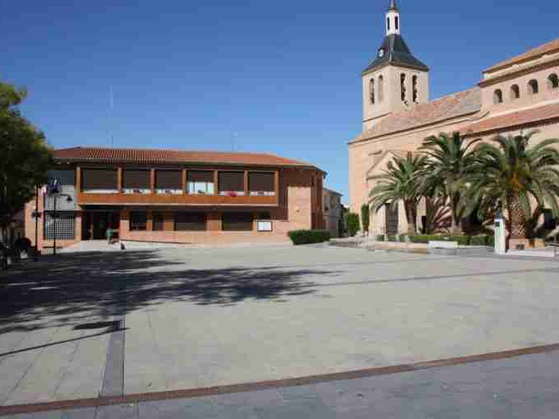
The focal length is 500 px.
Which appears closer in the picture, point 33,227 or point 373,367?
point 373,367

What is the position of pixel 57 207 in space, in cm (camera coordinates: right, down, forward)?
(-1720, -16, 3900)

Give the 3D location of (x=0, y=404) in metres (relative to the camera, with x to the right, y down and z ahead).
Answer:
(-2.53, 1.77, 4.57)

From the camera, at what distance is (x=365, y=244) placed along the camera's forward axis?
34270 mm

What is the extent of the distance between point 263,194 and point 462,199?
2000 cm

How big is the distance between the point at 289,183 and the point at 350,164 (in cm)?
1056

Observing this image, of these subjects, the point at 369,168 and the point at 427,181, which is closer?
the point at 427,181

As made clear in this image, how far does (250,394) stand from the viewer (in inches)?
187

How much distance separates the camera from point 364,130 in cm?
5637

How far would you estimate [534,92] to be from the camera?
33407mm

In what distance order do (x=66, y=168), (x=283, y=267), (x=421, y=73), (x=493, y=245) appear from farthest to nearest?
1. (x=421, y=73)
2. (x=66, y=168)
3. (x=493, y=245)
4. (x=283, y=267)

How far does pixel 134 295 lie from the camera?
11979mm

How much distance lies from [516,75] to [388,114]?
19.3m

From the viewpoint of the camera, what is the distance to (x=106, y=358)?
20.2ft

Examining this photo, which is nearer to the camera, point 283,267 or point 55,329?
point 55,329

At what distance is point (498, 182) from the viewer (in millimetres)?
24407

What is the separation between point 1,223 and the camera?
2642 cm

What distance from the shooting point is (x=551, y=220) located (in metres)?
28.5

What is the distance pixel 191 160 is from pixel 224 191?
3.69 m

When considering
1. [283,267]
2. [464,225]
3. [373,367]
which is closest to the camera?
[373,367]

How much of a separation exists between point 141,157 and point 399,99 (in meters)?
28.1

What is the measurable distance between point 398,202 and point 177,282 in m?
24.8

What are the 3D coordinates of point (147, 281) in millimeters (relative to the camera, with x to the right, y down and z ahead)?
(-3897, 2142, 14857)
